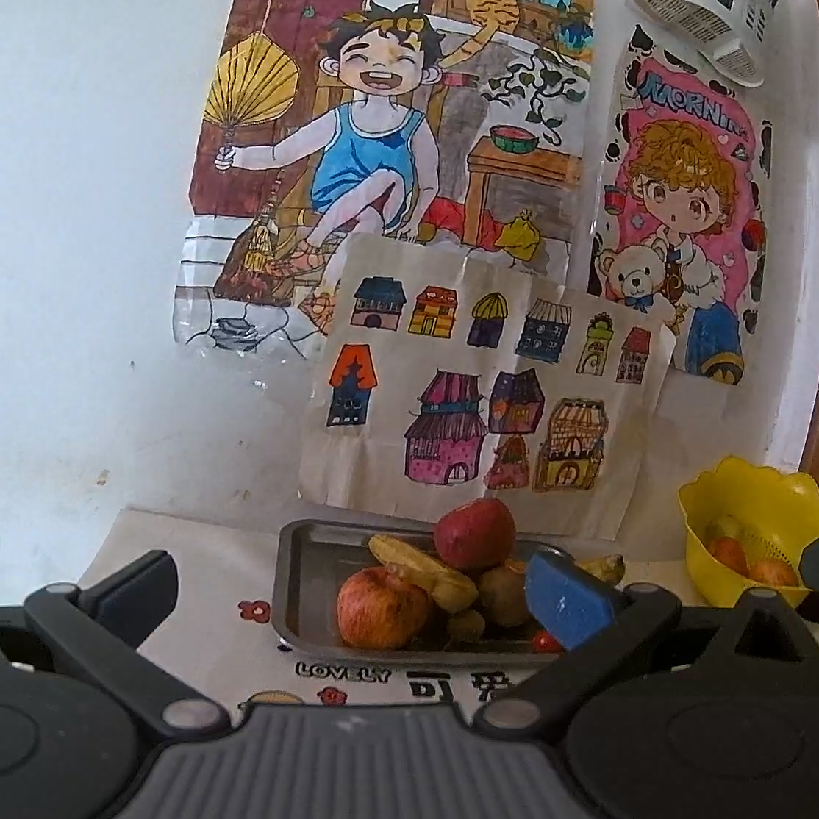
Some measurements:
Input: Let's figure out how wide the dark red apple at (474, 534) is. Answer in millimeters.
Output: 70 mm
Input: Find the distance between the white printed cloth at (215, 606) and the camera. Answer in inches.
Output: 15.9 in
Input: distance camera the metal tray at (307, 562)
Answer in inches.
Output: 19.2 in
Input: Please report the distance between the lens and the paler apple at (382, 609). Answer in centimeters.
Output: 35.6 cm
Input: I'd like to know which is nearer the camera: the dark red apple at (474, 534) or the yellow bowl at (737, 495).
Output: The dark red apple
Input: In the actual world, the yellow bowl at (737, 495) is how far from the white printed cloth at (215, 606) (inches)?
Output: 24.1 in
